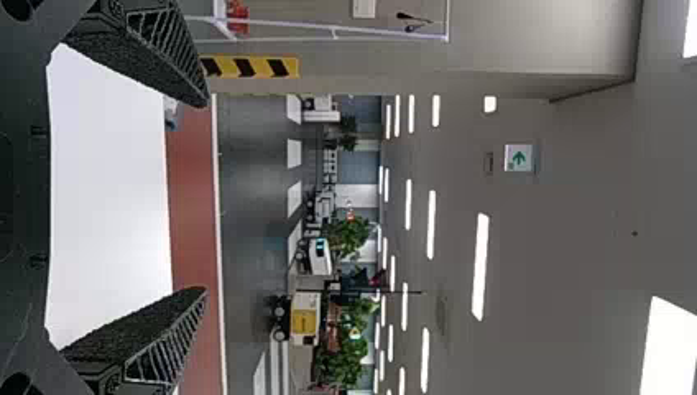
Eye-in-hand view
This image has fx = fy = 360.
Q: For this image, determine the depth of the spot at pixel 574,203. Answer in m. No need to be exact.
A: about 2.5 m
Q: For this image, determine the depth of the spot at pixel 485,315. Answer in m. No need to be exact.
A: about 4.1 m
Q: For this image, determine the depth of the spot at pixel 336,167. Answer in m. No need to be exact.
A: about 13.7 m
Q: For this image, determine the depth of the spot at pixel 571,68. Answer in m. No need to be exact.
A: about 2.0 m
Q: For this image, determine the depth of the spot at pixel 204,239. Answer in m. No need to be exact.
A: about 2.9 m
